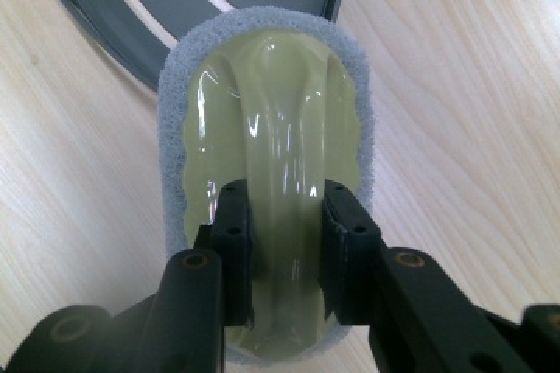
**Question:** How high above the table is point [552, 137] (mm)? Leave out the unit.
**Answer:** 0

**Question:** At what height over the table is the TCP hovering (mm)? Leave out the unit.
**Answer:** 125

